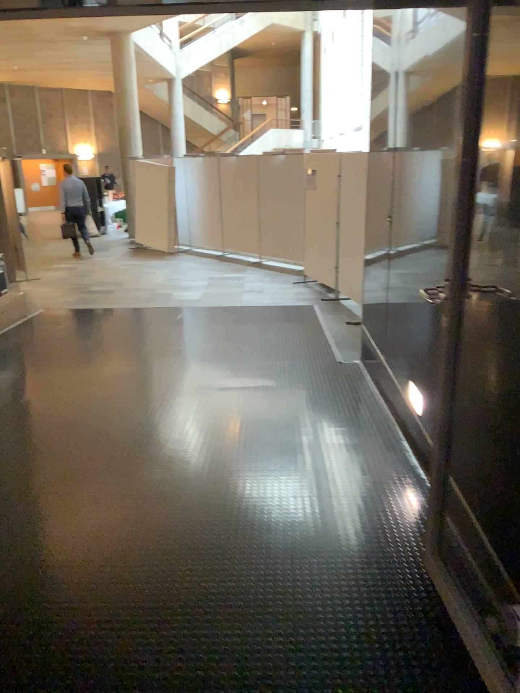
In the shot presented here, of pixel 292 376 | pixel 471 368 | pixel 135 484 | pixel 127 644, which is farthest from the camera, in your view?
pixel 292 376

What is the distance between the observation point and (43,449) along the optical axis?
340 centimetres

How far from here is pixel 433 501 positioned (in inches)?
80.7

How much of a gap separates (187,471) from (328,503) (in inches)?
31.2

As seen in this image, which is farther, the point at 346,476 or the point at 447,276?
the point at 346,476

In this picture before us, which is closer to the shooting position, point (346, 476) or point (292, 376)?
point (346, 476)

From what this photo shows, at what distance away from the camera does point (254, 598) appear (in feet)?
6.90

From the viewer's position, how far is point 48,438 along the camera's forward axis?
140 inches

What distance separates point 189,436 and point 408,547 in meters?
1.59

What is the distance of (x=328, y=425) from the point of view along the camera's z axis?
12.1 ft

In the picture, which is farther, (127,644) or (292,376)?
(292,376)

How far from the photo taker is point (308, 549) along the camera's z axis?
7.84 feet

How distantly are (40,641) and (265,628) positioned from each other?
744 millimetres

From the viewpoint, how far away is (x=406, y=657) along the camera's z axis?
1.82 m

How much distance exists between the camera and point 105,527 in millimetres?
2562

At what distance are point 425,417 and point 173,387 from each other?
275 cm

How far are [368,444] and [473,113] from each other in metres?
2.13

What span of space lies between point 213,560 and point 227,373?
248 cm

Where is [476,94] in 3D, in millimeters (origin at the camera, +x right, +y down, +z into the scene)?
(612, -709, 1644)

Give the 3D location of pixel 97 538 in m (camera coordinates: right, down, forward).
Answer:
(-0.70, 0.83, 2.48)

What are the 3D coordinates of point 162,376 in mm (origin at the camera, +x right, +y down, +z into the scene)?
(-795, 257, 4672)

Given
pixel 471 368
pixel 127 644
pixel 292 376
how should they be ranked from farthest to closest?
1. pixel 292 376
2. pixel 127 644
3. pixel 471 368

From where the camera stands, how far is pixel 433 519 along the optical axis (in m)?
2.07
